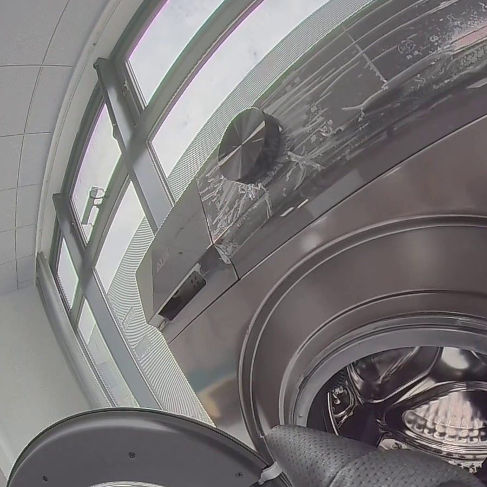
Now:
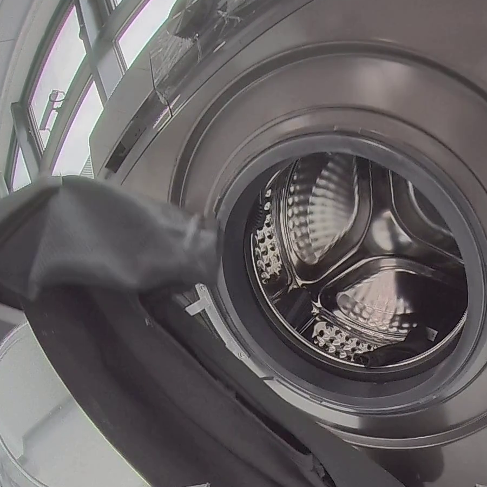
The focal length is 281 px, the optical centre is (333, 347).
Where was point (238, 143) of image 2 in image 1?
[323, 319]
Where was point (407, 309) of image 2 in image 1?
[485, 424]
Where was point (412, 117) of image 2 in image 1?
out of view
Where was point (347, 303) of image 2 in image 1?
[417, 421]
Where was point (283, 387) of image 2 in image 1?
out of view
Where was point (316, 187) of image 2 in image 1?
hidden
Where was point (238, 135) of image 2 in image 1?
[322, 310]
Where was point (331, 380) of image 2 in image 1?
out of view
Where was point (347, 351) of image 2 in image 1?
hidden
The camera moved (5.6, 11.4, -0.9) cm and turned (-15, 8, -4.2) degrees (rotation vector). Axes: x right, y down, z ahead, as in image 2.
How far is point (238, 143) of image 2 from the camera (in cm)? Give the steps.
In image 1: (323, 319)
Lens distortion: too large to triangulate
Depth by eye ≈ 23.2 cm
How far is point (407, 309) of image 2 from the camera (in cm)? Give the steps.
In image 1: (485, 424)
Lens distortion: too large to triangulate
Depth by eye ≈ 58.3 cm
